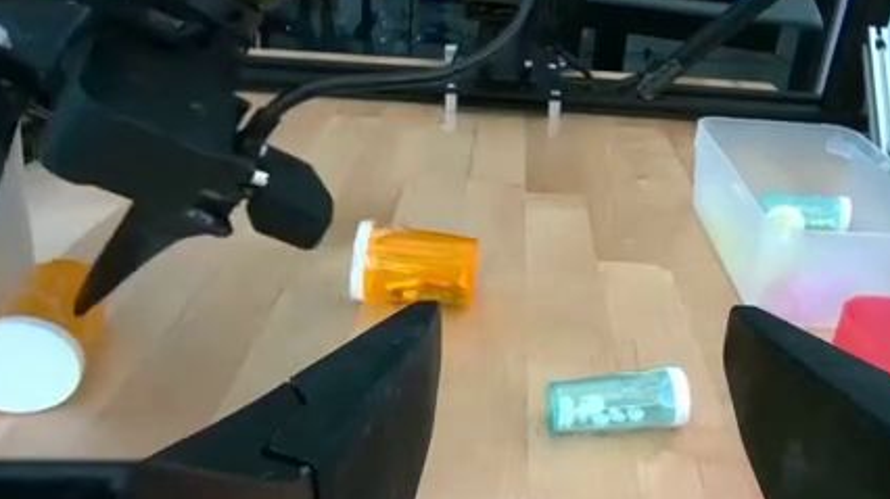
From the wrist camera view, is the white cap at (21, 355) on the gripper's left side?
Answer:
Yes
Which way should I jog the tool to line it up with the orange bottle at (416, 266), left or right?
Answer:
Left
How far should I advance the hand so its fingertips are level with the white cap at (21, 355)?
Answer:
0.148 m
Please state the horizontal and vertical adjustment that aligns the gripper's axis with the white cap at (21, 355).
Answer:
Left by 0.224 m, then down by 0.095 m
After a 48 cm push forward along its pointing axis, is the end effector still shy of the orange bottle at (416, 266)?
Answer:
No
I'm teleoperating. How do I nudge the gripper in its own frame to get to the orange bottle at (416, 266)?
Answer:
Left by 0.073 m, then down by 0.098 m, then forward by 0.251 m
